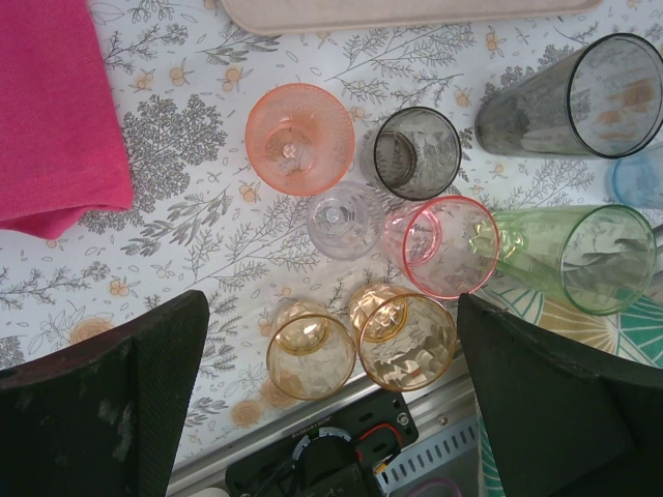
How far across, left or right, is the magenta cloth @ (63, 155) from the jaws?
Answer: 211 mm to the left.
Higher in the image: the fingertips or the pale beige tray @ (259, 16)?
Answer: The pale beige tray @ (259, 16).
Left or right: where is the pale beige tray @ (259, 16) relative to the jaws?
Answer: Left.
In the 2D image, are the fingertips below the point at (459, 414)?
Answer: No.
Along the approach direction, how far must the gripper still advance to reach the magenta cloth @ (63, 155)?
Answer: Roughly 175 mm.
